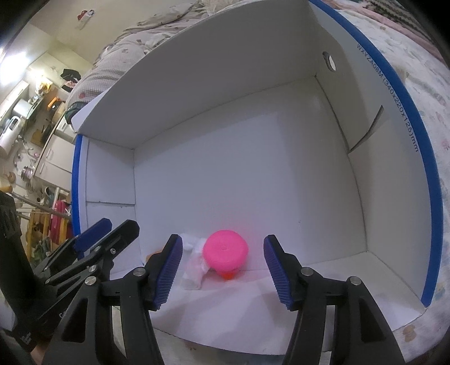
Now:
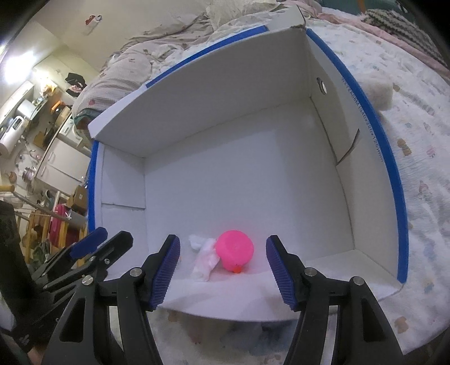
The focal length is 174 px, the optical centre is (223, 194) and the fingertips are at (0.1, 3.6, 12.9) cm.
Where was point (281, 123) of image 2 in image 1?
[284, 105]
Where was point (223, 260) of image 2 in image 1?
[215, 265]
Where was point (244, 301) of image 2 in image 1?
[240, 312]
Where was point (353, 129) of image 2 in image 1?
[372, 107]
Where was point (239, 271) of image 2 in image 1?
[232, 278]
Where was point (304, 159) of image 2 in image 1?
[311, 146]
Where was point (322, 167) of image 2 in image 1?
[332, 156]
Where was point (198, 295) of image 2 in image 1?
[189, 306]
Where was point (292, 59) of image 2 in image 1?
[294, 31]
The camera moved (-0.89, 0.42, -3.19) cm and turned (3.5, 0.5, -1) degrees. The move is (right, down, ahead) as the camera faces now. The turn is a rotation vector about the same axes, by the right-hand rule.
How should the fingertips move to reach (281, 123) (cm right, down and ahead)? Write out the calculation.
Same point in image 1: (284, 105)
Lens distortion: too large to triangulate
Depth ≈ 21.4 cm
Right of the camera ≈ 8.0 cm
Down from the camera ≈ -9.8 cm
From the fingertips = (right, down, depth) - fingertips = (8.0, -9.8, 21.4) - (0.1, 3.6, 12.9) = (7.9, -13.4, 8.5) cm
Between the fingers? no
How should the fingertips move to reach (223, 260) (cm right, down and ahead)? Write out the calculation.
Same point in image 1: (215, 265)
Lens distortion: small
Without the rotation = (215, 265) rotated by (-3.5, -0.5, 1) degrees = (212, 278)
Disparity in y = 278 - 260 = 18 px
Pixels from centre = 278 - 194 = 84 px
Depth = (focal length * move down - pixels from centre * move ahead) / disparity = (174 * 0.42 - 84 * (-3.19)) / 18 = (73.08 - (-267.96)) / 18 = 341.04 / 18 = 18.9 cm
Right of the camera ≈ 0.0 cm
Down from the camera ≈ 7.6 cm
From the fingertips = (right, down, depth) - fingertips = (0.0, 7.6, 18.9) - (0.1, 3.6, 12.9) = (-0.1, 4.0, 6.0) cm
Between the fingers? no
